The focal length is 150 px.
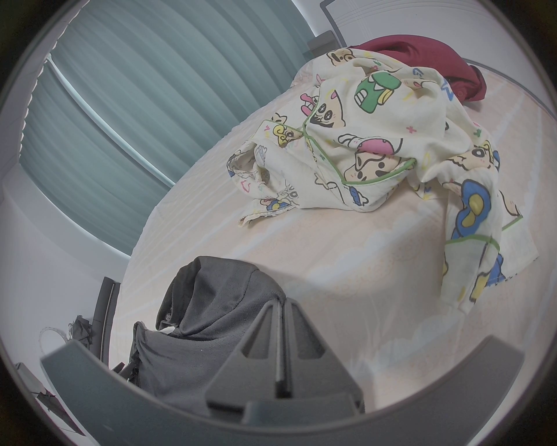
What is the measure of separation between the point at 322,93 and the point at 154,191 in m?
1.73

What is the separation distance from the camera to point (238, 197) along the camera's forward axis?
27.3 centimetres

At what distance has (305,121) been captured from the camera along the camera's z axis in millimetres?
165

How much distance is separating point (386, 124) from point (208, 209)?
34.6cm

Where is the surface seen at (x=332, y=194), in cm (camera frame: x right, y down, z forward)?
(5.2, -2.8, 13.7)

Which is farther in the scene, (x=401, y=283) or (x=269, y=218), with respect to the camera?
(x=269, y=218)

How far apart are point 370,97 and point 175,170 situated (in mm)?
1562

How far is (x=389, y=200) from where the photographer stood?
0.386 feet

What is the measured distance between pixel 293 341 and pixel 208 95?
1.42 meters

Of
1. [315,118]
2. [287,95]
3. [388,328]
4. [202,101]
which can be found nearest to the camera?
[388,328]

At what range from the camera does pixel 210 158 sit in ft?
2.21

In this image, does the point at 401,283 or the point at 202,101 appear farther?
the point at 202,101

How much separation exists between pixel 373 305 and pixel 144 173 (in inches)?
69.28

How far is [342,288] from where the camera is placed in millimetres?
107

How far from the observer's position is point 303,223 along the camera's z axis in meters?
0.16

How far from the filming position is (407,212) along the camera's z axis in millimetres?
104

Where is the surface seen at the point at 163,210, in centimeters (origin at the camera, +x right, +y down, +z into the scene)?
(-64.0, -6.9, 71.5)

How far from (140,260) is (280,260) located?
753 millimetres

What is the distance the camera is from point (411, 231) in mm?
96

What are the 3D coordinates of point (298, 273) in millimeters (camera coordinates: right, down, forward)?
(19, 46, 134)

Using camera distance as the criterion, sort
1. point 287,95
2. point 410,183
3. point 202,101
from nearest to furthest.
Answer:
point 410,183 < point 287,95 < point 202,101

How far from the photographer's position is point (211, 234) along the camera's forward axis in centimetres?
25.7

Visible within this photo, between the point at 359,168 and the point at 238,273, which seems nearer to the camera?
the point at 359,168
